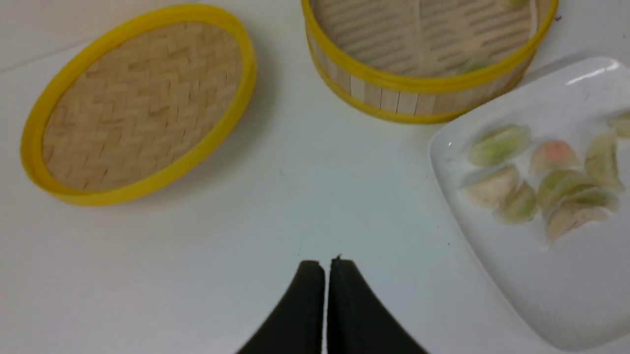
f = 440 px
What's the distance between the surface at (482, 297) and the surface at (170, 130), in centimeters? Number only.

33.6

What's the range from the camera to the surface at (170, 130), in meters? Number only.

0.446

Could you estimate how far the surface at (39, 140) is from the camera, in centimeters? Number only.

46.7

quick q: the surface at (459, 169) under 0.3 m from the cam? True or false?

False.

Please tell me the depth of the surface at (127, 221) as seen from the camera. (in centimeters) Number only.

45.6

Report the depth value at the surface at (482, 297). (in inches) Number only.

15.7

